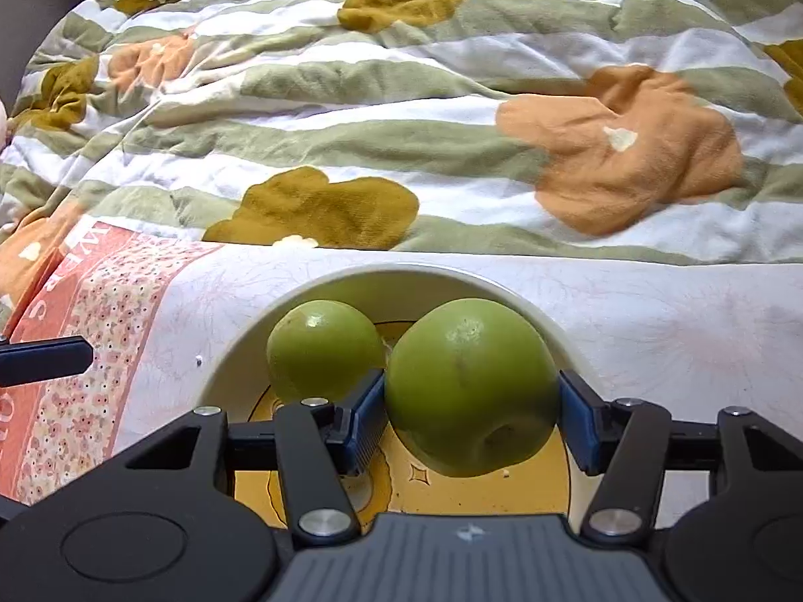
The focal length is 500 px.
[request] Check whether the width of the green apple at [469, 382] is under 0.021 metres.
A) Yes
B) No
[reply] B) No
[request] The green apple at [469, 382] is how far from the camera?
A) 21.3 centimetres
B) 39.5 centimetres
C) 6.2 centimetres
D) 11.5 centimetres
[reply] D) 11.5 centimetres
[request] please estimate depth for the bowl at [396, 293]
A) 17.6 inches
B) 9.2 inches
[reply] B) 9.2 inches
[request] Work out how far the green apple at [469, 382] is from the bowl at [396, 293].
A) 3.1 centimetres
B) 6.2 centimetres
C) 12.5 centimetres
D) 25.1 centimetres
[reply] C) 12.5 centimetres
